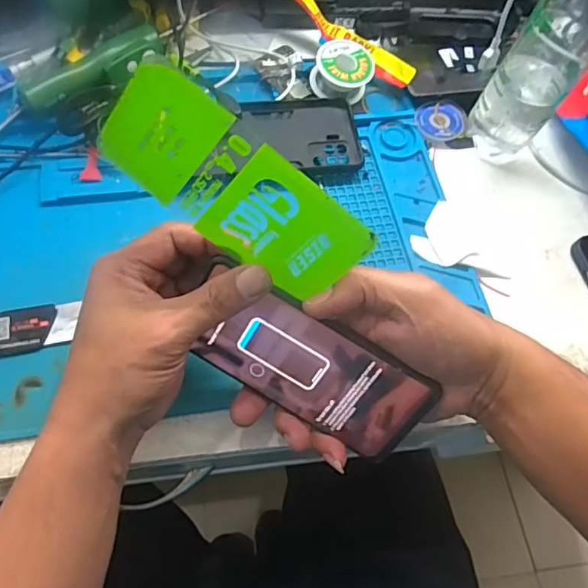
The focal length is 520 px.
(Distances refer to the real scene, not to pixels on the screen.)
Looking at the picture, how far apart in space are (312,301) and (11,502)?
0.646ft

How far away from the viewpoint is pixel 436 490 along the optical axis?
0.576m

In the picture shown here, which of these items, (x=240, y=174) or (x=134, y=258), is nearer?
(x=240, y=174)

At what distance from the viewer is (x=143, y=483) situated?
0.413m

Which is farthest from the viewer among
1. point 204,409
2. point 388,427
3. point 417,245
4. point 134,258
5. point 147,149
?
point 417,245

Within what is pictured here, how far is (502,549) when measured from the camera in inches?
42.65

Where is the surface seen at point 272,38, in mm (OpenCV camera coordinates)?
(-22, -267, 525)

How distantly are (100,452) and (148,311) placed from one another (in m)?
0.082

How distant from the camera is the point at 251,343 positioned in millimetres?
329

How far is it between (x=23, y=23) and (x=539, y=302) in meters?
0.544

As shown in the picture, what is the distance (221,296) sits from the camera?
0.958ft

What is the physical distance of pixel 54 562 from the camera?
27.5 centimetres

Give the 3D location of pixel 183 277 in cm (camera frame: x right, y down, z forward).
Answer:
(-7.3, -1.1, 33.6)

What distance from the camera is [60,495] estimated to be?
27.5cm

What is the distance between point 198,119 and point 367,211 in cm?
22.7

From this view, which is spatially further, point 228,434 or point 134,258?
point 228,434

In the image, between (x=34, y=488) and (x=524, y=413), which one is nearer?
(x=34, y=488)

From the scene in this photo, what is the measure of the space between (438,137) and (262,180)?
0.280 meters

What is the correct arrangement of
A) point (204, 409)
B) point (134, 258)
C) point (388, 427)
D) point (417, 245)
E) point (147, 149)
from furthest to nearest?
1. point (417, 245)
2. point (204, 409)
3. point (388, 427)
4. point (134, 258)
5. point (147, 149)

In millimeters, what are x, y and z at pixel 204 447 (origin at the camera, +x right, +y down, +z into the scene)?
(-62, 104, 362)

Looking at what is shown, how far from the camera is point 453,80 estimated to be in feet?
1.672

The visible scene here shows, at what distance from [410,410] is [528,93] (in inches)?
12.52

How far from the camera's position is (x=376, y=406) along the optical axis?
332 millimetres
